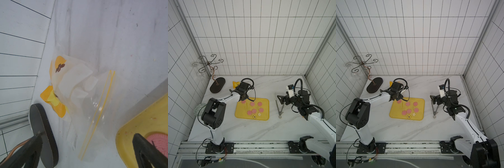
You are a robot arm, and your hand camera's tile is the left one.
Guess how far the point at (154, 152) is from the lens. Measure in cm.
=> Around 6.9 centimetres
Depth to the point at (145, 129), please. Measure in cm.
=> Around 12.6 centimetres
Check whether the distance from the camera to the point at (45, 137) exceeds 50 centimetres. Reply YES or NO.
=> NO
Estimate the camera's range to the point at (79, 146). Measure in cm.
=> Around 22.2 centimetres
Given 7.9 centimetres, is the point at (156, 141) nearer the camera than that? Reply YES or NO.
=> NO
